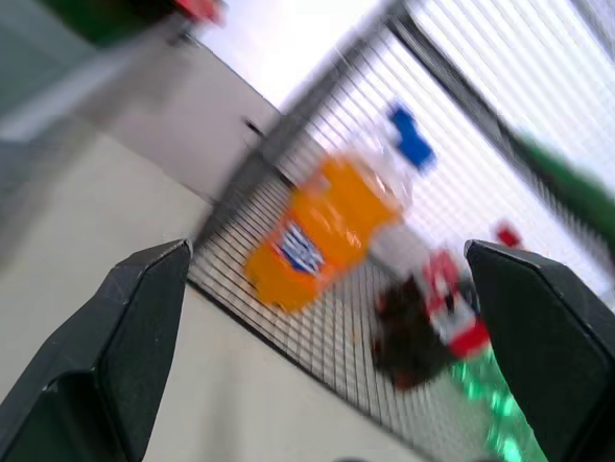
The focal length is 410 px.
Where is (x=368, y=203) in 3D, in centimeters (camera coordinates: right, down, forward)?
(4.0, -1.8, 27.4)

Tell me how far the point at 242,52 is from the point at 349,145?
285 mm

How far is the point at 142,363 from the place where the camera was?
0.072 m

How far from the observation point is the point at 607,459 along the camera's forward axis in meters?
0.063

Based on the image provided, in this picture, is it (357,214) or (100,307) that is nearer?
(100,307)

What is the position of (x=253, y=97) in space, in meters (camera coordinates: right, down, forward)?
(-0.073, -0.178, 0.549)

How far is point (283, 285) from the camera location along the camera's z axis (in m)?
0.297

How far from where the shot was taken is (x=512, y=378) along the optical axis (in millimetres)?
86

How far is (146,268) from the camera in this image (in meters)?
0.076

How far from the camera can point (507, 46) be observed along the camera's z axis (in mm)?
421

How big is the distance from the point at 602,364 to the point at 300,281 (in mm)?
237

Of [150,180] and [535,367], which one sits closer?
[535,367]

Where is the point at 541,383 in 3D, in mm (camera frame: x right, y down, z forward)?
(43, 28, 76)

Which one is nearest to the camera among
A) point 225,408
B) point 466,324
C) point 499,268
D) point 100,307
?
point 100,307

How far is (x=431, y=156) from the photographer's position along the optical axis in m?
0.274

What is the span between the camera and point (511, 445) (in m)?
0.396

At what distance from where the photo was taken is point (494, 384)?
1.450 ft

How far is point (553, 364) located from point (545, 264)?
0.061 feet

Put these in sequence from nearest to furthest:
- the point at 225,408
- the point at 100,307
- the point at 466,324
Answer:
the point at 100,307 → the point at 225,408 → the point at 466,324

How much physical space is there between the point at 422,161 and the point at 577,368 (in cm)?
22.0

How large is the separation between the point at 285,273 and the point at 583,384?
9.21 inches

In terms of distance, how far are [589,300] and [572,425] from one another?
0.021m

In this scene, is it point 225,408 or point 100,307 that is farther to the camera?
point 225,408
